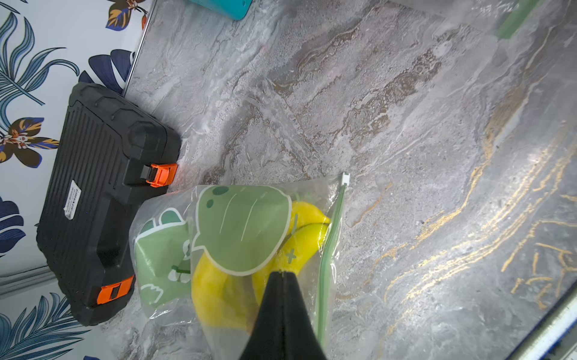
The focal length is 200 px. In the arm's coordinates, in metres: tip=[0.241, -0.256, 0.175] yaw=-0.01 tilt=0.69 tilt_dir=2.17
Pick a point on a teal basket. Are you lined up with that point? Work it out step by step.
Teal basket: pixel (237, 13)
Where the gripper would land, going straight down: (342, 225)
Offset right in the image: about -0.143 m
Offset up in the image: about 0.289 m
Image right, in the arm's axes = (cos(yaw), sin(yaw)) = (cos(-0.01), sin(-0.01)) = (1.000, -0.010)
Image up, in the arm's axes = (-sin(yaw), cos(yaw)) = (0.010, 1.000)
Move = offset right * image right + offset up * image up = -0.143 * (1.000, -0.010) + 0.289 * (0.010, 1.000) = (-0.140, 0.290) m
Target = tip + move = (0.241, -0.256) + (-0.140, 0.290) = (0.101, 0.034) m
Distance to move = sqrt((-0.140)^2 + 0.290^2) = 0.322 m
Lined up (within 0.02 m)? 0.322 >= 0.02, so no
